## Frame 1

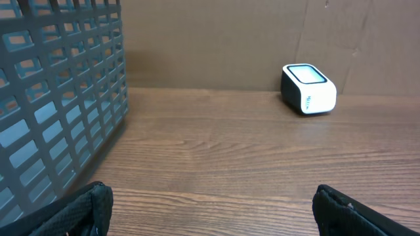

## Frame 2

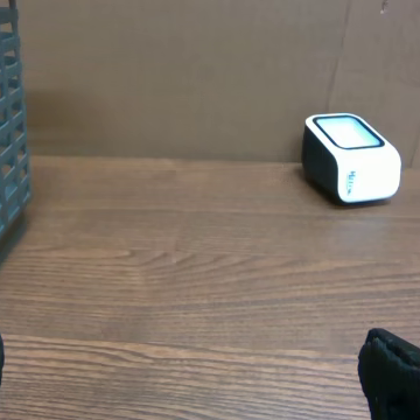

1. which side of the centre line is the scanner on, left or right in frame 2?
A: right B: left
A: right
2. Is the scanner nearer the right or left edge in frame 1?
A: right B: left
A: right
